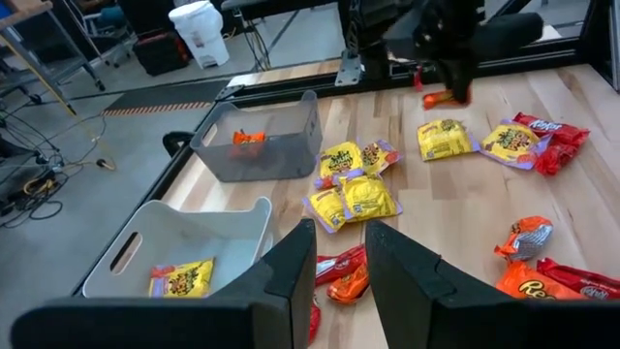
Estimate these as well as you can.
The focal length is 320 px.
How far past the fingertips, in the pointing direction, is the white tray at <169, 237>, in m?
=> Approximately 0.28 m.
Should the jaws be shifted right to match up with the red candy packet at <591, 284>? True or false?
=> True.
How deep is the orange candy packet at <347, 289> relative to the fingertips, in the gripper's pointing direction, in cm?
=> I'd say 17 cm.
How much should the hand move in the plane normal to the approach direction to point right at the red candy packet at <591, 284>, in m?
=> The alignment correction needed for the red candy packet at <591, 284> in gripper coordinates is 0.23 m right and 0.12 m down.
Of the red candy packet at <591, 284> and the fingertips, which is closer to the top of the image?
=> The fingertips are closer to the top edge than the red candy packet at <591, 284>.
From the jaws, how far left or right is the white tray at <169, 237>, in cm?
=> 21 cm left.
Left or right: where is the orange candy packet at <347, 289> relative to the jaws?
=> It's right for the orange candy packet at <347, 289>.
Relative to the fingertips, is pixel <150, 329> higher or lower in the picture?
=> Pixel <150, 329> is lower in the picture.
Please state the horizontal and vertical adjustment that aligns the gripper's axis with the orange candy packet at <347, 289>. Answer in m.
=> Move the gripper 0.03 m right and 0.17 m down.
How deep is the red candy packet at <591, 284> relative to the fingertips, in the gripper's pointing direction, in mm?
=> Approximately 127 mm.
